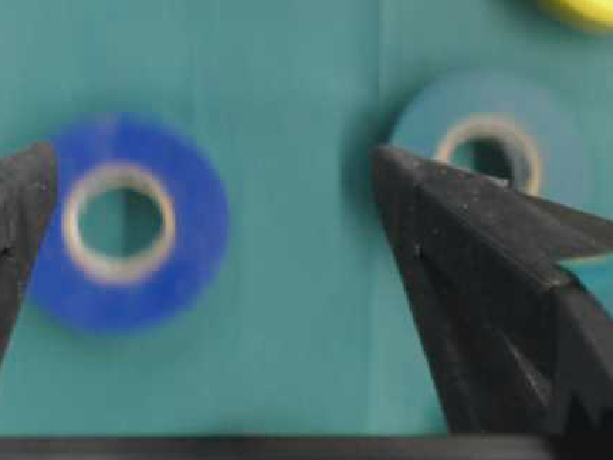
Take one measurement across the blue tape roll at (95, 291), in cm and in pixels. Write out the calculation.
Actual size ~ 7.0 cm
Opposite edges: (117, 331), (149, 123)
Apparent size = sqrt((149 - 117)**2 + (331 - 123)**2) = 210 px
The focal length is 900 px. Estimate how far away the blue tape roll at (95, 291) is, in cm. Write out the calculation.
Distance = focal length * actual size / apparent size = 900 * 7.0 / 210 = 30.0 cm
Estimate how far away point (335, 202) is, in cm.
32.6
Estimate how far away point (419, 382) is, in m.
0.322
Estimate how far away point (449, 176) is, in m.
0.138
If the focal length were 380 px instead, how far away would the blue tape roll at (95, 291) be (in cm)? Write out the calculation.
Distance = focal length * actual size / apparent size = 380 * 7.0 / 210 = 12.7 cm
